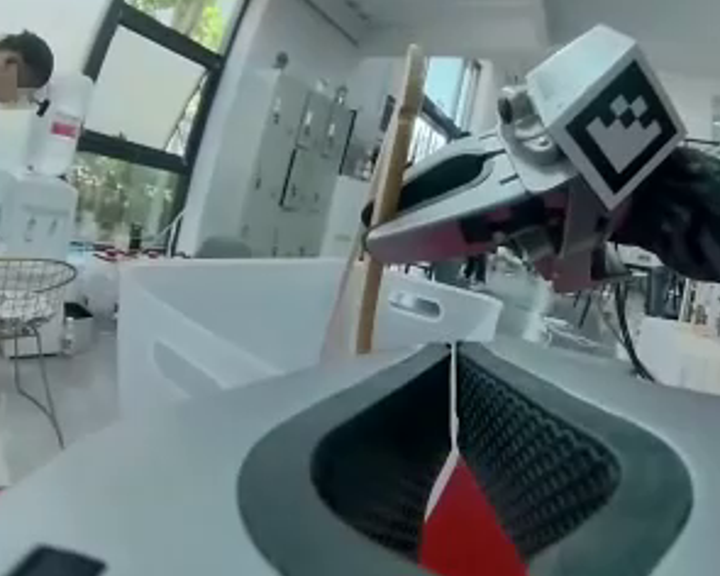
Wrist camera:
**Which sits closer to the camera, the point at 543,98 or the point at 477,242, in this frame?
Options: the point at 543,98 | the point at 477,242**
the point at 543,98

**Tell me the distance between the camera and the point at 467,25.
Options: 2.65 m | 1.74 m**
2.65 m

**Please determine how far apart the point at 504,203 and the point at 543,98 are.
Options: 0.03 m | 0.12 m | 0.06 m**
0.06 m

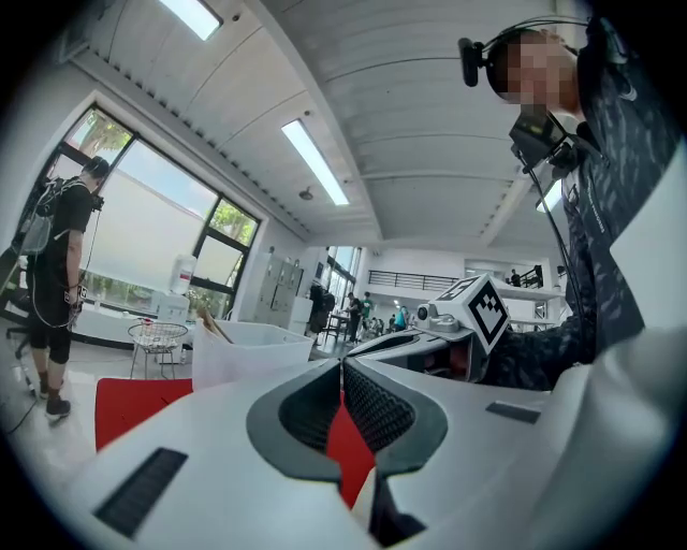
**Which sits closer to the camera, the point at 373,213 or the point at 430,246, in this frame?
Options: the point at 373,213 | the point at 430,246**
the point at 373,213

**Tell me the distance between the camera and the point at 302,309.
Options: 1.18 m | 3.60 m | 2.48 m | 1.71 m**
3.60 m

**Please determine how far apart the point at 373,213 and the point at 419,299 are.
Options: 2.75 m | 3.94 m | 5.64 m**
2.75 m

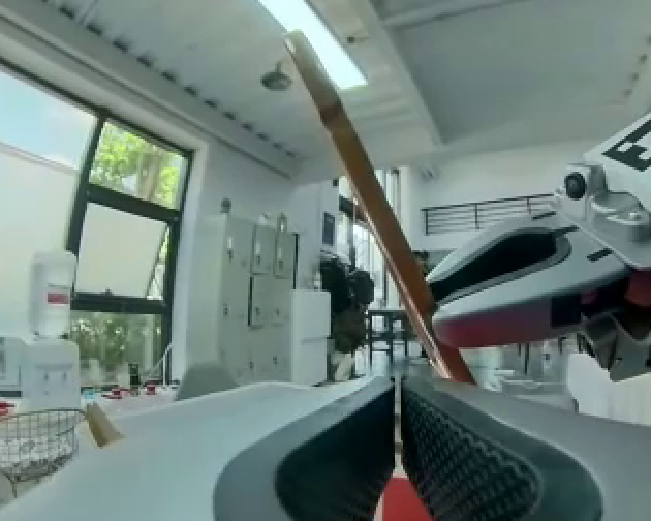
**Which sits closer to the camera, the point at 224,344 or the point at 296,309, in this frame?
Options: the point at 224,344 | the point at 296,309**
the point at 224,344

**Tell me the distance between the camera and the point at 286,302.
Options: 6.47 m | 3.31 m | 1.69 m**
3.31 m

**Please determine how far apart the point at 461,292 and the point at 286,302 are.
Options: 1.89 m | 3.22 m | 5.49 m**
3.22 m

